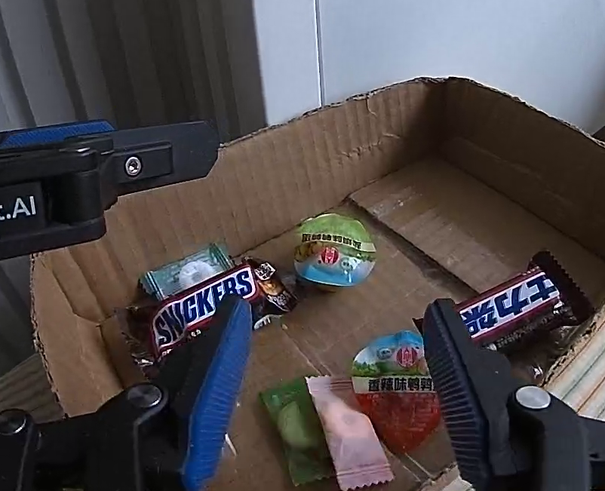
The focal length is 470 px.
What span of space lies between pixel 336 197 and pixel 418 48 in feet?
0.369

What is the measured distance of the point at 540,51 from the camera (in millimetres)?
362

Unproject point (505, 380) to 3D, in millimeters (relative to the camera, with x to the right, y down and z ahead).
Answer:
(39, 28, 83)

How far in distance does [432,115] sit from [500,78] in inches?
4.78

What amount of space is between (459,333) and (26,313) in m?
0.397

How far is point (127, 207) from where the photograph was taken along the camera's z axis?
0.202 metres

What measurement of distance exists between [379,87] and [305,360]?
173 millimetres

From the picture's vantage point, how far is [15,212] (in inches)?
3.13

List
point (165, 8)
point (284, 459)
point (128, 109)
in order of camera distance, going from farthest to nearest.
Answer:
1. point (128, 109)
2. point (165, 8)
3. point (284, 459)

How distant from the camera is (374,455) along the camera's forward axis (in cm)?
15.5

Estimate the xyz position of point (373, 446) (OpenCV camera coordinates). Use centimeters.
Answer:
(2.4, 7.4, 15.8)

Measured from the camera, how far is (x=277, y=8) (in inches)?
7.79

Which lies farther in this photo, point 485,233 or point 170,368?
point 485,233

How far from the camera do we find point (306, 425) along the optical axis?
168 mm

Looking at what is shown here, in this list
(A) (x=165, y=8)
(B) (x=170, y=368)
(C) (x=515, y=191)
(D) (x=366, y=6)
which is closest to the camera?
(B) (x=170, y=368)

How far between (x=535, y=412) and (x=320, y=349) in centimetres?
13.5

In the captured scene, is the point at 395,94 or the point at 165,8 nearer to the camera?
the point at 395,94

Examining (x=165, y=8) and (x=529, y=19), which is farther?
(x=529, y=19)

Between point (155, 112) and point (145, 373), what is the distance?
0.220m

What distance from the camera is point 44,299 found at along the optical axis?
161 mm

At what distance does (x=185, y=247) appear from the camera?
0.229 meters

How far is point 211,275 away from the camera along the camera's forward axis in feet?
0.730

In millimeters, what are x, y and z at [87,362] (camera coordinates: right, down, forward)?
(-88, 50, 174)
